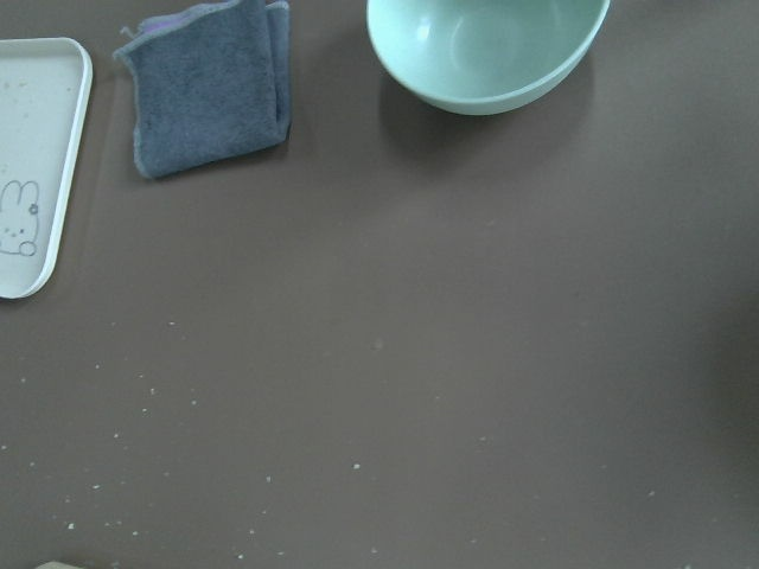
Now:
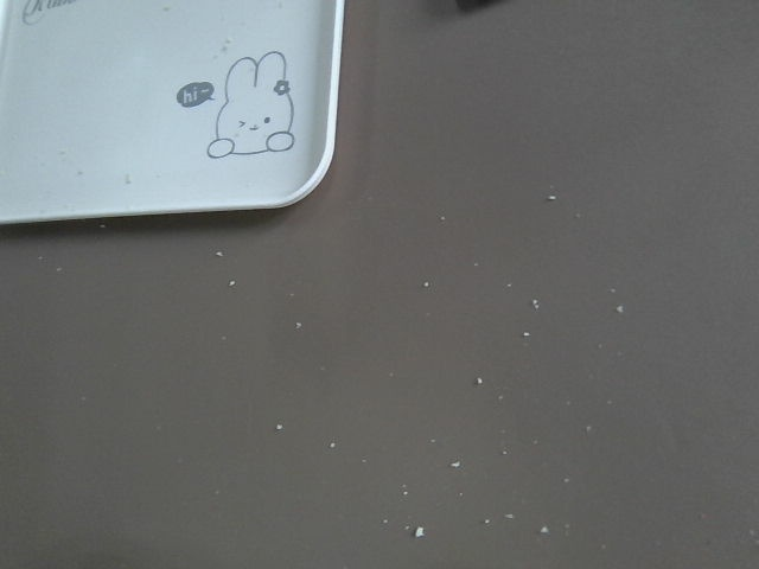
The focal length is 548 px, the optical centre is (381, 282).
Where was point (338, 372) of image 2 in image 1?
[38, 418]
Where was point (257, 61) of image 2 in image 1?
[22, 185]
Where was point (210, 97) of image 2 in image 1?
out of view
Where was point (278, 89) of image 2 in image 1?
[31, 210]
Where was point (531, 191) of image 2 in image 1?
[160, 316]
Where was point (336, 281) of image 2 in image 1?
[46, 355]
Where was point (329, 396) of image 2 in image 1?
[31, 433]
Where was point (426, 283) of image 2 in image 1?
[95, 366]
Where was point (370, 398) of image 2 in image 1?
[53, 438]
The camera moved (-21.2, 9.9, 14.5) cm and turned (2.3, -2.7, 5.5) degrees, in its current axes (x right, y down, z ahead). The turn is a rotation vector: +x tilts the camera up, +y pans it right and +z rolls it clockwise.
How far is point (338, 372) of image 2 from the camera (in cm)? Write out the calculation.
Match in image 1: (38, 418)
Lens distortion: small
Without the rotation = (38, 418) rotated by (-2.3, 2.7, -5.5) degrees = (84, 468)
Shift in x = 84 - 338 = -254 px
Pixels from centre = 84 - 381 = -297 px
Depth = (focal length * move right - pixels from centre * move ahead) / shift = (548 * (-21.2) - (-297) * 14.5) / (-254) = (-11617.6 - (-4306.5)) / (-254) = -7311.1 / (-254) = 28.8 cm
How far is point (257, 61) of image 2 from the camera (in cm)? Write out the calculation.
Match in image 1: (22, 185)
Lens distortion: small
Without the rotation = (22, 185) rotated by (-2.3, 2.7, -5.5) degrees = (53, 242)
Shift in x = 53 - 257 = -204 px
Pixels from centre = 53 - 381 = -328 px
Depth = (focal length * move right - pixels from centre * move ahead) / shift = (548 * (-21.2) - (-328) * 14.5) / (-204) = (-11617.6 - (-4756)) / (-204) = -6861.6 / (-204) = 33.6 cm
